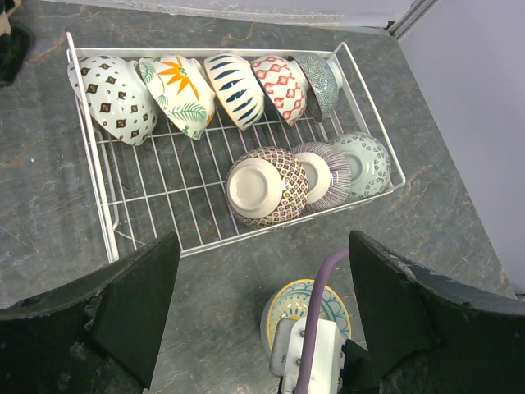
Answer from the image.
Operator: To grasp the small round white ceramic bowl located at (232,78), what opening width is needed (inches)? Use a full sentence.
Robot: The small round white ceramic bowl located at (232,78) measures 2.3 inches across.
Operator: Guess the length of the small round white ceramic bowl located at (232,78). Measure in inches. Use a full sentence.
Robot: At its longest, the small round white ceramic bowl located at (232,78) measures roughly 3.9 inches.
Operator: Checking: how far is the black-and-white striped bowl located at (336,196) from my camera right now (inches)? Use a full sentence.
Robot: The depth at the black-and-white striped bowl located at (336,196) is 17.2 inches.
